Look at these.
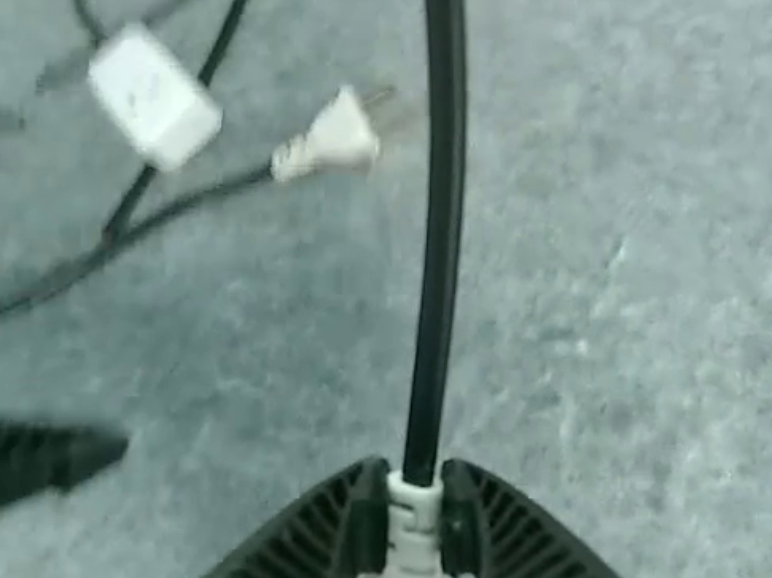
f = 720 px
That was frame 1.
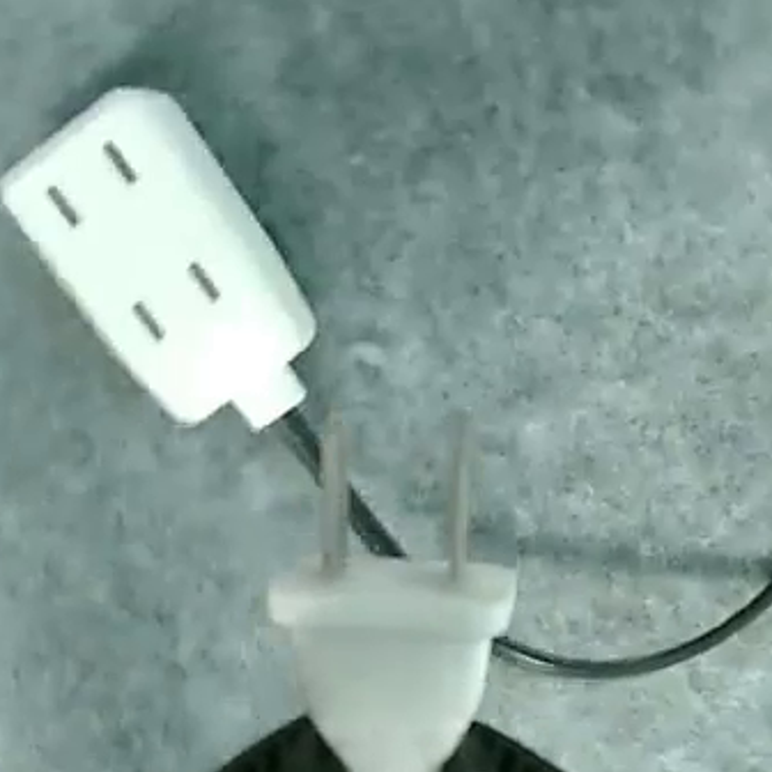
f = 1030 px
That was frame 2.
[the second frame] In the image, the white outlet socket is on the left.
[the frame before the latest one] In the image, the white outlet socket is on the left.
